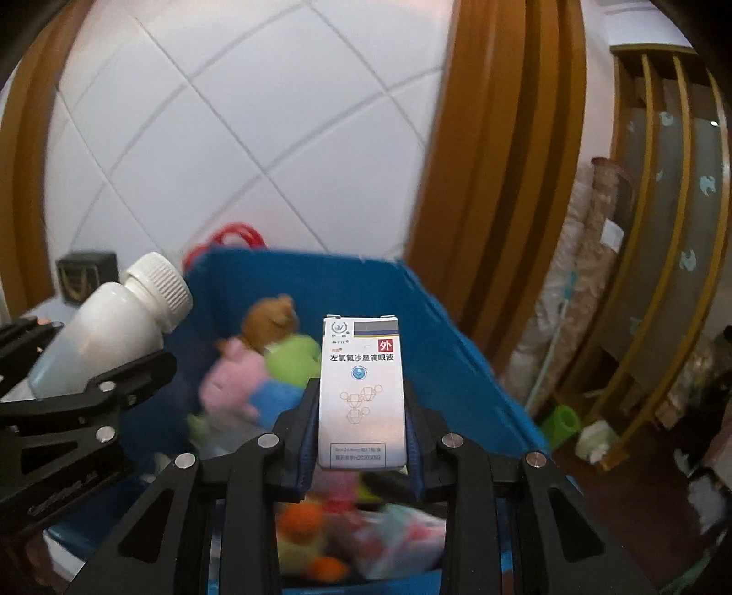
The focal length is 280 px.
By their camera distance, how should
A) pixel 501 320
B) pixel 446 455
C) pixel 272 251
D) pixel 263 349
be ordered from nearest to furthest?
pixel 446 455 → pixel 263 349 → pixel 272 251 → pixel 501 320

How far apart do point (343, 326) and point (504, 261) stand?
2.518 feet

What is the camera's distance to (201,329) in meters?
0.413

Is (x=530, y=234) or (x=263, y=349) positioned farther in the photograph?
(x=530, y=234)

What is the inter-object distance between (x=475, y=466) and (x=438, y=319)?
340 millimetres

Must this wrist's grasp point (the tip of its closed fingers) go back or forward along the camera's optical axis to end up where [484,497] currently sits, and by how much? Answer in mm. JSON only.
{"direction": "back", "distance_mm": 79}

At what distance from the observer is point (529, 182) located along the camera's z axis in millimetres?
625

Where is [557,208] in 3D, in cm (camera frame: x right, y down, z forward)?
(60.3, -31.7, 66.9)

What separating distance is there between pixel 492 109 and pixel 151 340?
81.4 cm

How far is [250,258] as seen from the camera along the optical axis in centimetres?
53.2

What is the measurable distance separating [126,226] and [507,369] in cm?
144.9

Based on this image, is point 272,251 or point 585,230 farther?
point 585,230

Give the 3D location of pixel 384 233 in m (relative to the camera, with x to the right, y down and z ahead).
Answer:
(0.070, -0.233, 0.815)

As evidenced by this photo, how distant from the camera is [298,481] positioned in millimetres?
65

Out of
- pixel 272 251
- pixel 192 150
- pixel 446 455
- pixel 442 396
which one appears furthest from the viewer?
pixel 192 150

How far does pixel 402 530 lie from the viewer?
0.185m

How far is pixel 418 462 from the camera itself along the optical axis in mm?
72

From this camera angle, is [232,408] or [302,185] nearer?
[232,408]

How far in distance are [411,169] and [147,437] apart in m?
0.836

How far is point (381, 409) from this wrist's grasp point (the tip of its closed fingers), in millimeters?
35

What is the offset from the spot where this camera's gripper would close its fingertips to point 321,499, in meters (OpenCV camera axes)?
(-0.040, 0.149, 0.105)

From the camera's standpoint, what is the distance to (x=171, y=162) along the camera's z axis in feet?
1.999

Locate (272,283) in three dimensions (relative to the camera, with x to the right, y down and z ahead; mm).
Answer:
(-183, -60, 566)

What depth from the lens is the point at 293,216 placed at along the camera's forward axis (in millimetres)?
756

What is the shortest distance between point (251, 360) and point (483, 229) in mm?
641

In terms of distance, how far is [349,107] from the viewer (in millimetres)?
624

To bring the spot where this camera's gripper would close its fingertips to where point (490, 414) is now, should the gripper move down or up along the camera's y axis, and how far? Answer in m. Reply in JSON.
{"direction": "down", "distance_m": 0.069}
